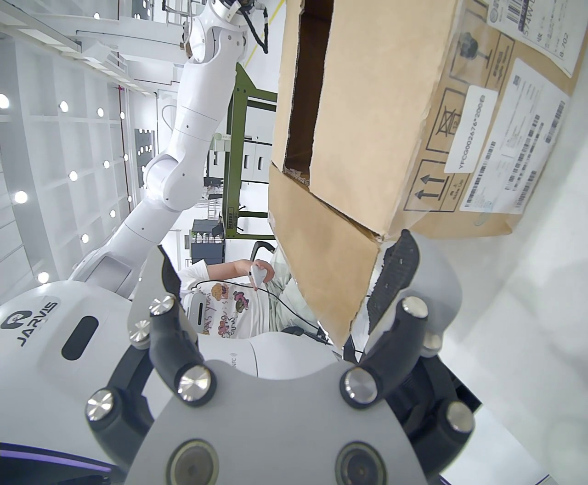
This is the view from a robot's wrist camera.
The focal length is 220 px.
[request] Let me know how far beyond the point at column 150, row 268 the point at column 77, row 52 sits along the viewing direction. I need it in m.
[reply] Approx. 4.14 meters
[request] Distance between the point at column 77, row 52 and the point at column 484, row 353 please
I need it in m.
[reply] Approx. 7.47 meters
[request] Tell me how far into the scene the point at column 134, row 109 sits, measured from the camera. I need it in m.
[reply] Approx. 6.26 meters
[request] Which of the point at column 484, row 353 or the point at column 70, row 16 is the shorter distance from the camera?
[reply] The point at column 484, row 353
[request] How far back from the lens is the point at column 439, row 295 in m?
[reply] Approx. 0.07 meters
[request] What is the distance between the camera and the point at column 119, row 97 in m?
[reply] Approx. 6.18 meters
